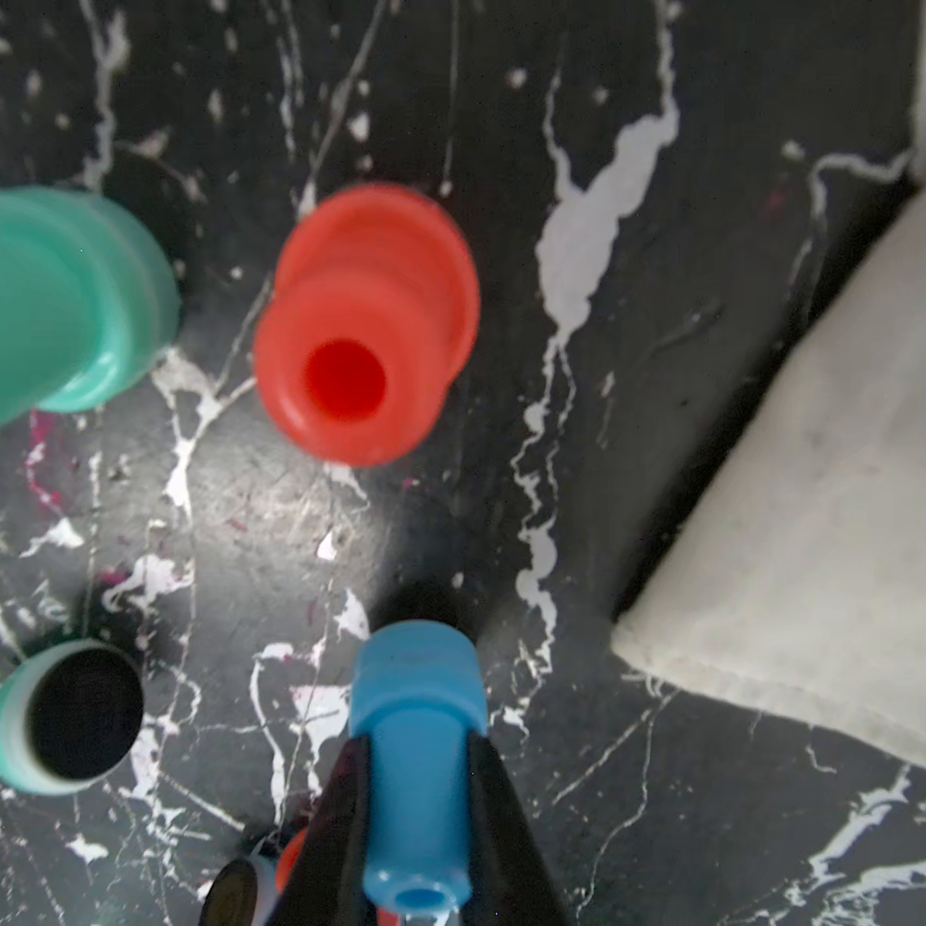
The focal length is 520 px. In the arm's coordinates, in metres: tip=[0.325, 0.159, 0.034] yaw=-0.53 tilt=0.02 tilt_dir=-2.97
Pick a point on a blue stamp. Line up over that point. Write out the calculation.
Blue stamp: at (418, 681)
Spot straight below the gripper: (431, 764)
Offset right in the image: about -0.002 m
Offset up in the image: about 0.015 m
Image right, in the arm's axes = (cos(yaw), sin(yaw)) = (cos(-0.53), sin(-0.53)) = (0.863, -0.506)
Image up, in the arm's axes = (-sin(yaw), cos(yaw)) = (0.506, 0.863)
Move = offset right * image right + offset up * image up = -0.002 * (0.863, -0.506) + 0.015 * (0.506, 0.863) = (0.006, 0.014) m
Target = tip + move = (0.325, 0.159) + (0.006, 0.014) = (0.331, 0.173) m
Length of the move = sqrt(0.006^2 + 0.014^2) = 0.015 m
Lined up already (within 0.02 m)? 0.015 < 0.02, so yes
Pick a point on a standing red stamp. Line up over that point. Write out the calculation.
Standing red stamp: at (366, 322)
Spot straight below the gripper: (431, 764)
Offset right in the image: about -0.006 m
Offset up in the image: about 0.079 m
Image right, in the arm's axes = (cos(yaw), sin(yaw)) = (cos(-0.53), sin(-0.53)) = (0.863, -0.506)
Image up, in the arm's axes = (-sin(yaw), cos(yaw)) = (0.506, 0.863)
Move = offset right * image right + offset up * image up = -0.006 * (0.863, -0.506) + 0.079 * (0.506, 0.863) = (0.035, 0.071) m
Target = tip + move = (0.325, 0.159) + (0.035, 0.071) = (0.360, 0.230) m
Length of the move = sqrt(0.035^2 + 0.071^2) = 0.079 m
Lined up already (within 0.02 m)? 0.079 >= 0.02, so no
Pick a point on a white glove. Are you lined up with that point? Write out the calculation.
White glove: at (911, 481)
Spot straight below the gripper: (431, 764)
Offset right in the image: about 0.079 m
Offset up in the image: about 0.049 m
Image right, in the arm's axes = (cos(yaw), sin(yaw)) = (cos(-0.53), sin(-0.53)) = (0.863, -0.506)
Image up, in the arm's axes = (-sin(yaw), cos(yaw)) = (0.506, 0.863)
Move = offset right * image right + offset up * image up = 0.079 * (0.863, -0.506) + 0.049 * (0.506, 0.863) = (0.093, 0.002) m
Target = tip + move = (0.325, 0.159) + (0.093, 0.002) = (0.418, 0.161) m
Length of the move = sqrt(0.093^2 + 0.002^2) = 0.093 m
Lined up (within 0.02 m)? 0.093 >= 0.02, so no
